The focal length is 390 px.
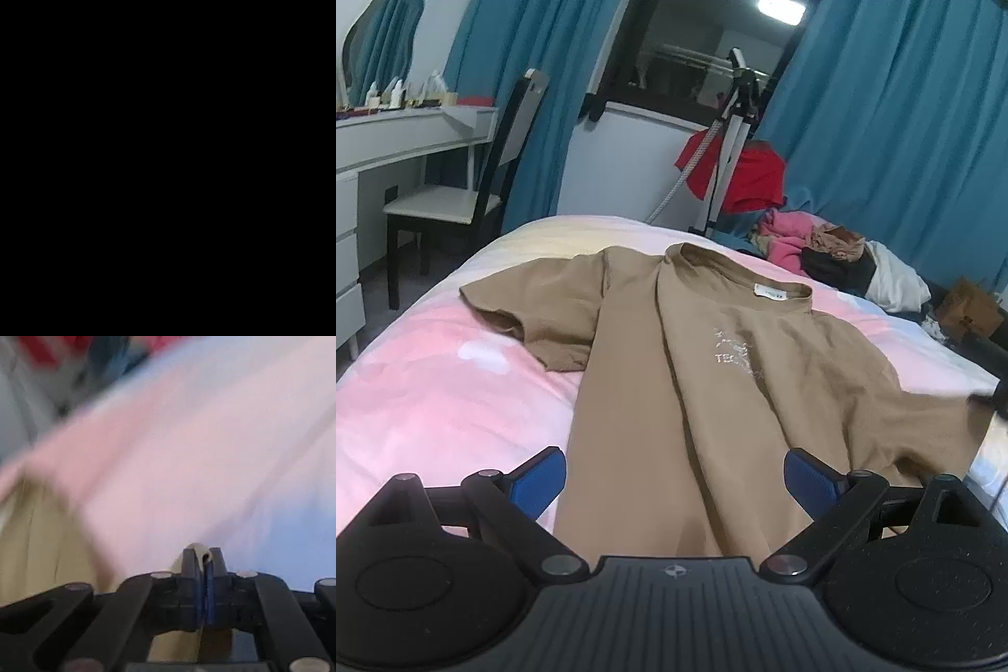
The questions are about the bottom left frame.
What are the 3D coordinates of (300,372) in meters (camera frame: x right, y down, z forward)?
(0.109, -0.107, 0.293)

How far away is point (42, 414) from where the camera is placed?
1551 mm

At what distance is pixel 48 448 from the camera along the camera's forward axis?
1.481 feet

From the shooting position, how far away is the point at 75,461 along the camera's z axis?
401 millimetres

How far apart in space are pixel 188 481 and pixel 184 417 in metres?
0.07

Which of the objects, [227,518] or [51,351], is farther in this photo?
[51,351]

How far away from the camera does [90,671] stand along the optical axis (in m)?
0.06

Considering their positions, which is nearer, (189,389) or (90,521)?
(90,521)

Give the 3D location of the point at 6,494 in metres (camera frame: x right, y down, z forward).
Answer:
(-0.191, -0.008, 0.432)

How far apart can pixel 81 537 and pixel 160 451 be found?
0.302ft

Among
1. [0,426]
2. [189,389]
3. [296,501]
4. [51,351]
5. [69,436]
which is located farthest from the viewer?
[0,426]

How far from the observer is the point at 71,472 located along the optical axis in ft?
1.29

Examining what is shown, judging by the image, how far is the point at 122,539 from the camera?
280mm

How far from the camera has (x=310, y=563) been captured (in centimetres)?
19.9

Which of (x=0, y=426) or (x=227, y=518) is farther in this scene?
(x=0, y=426)

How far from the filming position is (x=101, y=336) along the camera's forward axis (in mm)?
1172

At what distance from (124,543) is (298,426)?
0.498 ft

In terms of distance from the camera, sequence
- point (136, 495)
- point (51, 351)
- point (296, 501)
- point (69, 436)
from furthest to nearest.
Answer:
1. point (51, 351)
2. point (69, 436)
3. point (136, 495)
4. point (296, 501)

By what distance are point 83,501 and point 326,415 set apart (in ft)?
0.68

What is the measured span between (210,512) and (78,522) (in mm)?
111

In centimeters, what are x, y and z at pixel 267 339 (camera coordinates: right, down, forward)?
(9.7, -16.3, 35.2)

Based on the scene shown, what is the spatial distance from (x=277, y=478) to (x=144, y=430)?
0.473 feet

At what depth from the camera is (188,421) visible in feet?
1.03
